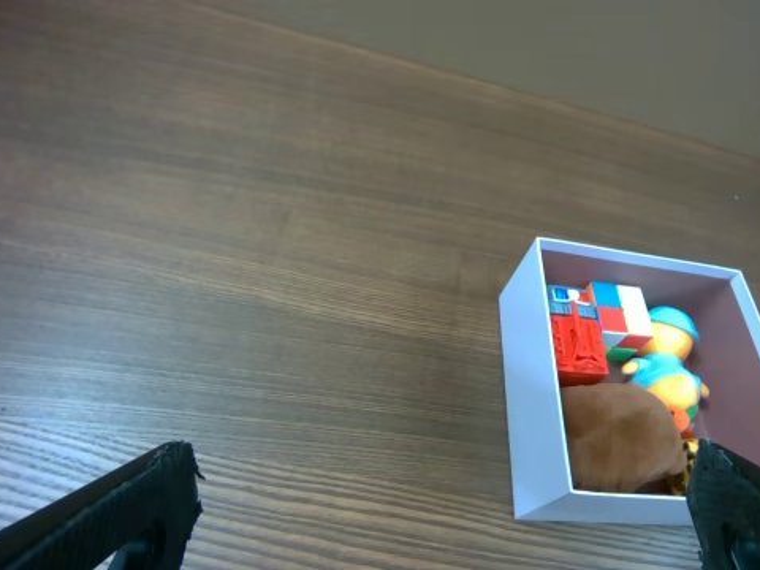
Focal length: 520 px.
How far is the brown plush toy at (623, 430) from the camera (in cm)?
33.2
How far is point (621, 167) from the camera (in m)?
0.625
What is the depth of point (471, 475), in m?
0.377
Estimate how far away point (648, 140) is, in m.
0.671
